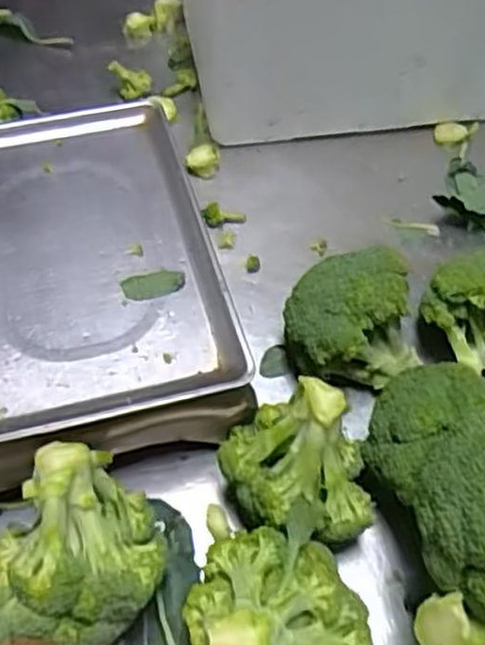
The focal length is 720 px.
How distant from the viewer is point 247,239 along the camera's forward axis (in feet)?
2.59

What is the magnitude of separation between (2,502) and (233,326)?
246 mm

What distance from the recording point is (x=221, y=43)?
73.9cm

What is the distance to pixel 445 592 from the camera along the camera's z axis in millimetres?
503

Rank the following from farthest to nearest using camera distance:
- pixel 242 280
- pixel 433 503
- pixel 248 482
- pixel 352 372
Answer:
1. pixel 242 280
2. pixel 352 372
3. pixel 248 482
4. pixel 433 503

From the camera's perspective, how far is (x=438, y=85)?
81.0 centimetres

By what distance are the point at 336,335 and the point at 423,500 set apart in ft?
0.53

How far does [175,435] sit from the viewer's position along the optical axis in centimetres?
61.0

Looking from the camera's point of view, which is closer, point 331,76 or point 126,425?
point 126,425

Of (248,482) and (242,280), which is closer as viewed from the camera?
(248,482)

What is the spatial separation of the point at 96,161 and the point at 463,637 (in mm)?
497

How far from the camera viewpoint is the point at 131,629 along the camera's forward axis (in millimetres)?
572

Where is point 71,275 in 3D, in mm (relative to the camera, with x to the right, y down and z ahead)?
(-151, -41, 622)

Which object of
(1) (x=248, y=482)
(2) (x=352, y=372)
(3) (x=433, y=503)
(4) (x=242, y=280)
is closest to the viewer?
(3) (x=433, y=503)

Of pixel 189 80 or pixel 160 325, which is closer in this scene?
pixel 160 325

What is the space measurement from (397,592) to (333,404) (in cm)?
16.8

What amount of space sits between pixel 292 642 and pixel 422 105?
0.60 metres

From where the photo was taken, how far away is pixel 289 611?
49.5cm

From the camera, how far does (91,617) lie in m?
0.49

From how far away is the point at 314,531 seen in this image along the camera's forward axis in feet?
1.82

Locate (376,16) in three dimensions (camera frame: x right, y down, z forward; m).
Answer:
(0.138, -0.315, 0.720)

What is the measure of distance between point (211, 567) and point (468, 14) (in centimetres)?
58.7

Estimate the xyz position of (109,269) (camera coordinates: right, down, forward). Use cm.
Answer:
(-11.8, -4.6, 62.4)
